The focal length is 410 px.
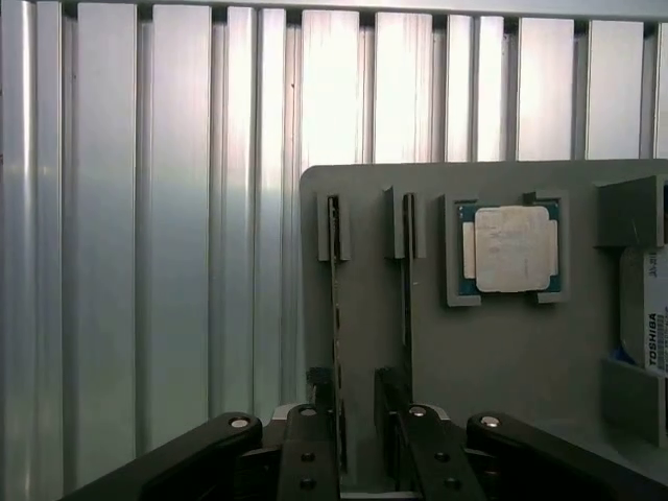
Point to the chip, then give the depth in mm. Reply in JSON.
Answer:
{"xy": [510, 247], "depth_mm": 207}

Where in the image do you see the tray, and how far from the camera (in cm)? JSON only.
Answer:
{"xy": [501, 356], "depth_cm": 22.0}

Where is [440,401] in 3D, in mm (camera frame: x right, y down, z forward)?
(58, 78, 219)

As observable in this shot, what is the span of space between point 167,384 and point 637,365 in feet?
0.799

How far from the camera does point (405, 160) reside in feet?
0.733

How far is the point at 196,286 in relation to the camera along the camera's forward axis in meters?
0.221

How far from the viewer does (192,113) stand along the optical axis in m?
0.220

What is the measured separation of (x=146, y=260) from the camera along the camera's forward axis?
0.220 metres

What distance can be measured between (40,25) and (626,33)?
321mm

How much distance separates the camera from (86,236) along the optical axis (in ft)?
0.718

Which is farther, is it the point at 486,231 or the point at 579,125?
the point at 579,125

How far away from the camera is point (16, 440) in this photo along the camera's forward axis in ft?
0.719

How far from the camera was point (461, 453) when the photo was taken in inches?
3.38

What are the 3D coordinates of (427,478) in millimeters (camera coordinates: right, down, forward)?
(18, 42, 77)

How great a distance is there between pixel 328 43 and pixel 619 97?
0.542 feet

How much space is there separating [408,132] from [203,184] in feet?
0.377

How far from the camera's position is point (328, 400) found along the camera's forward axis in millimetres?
121
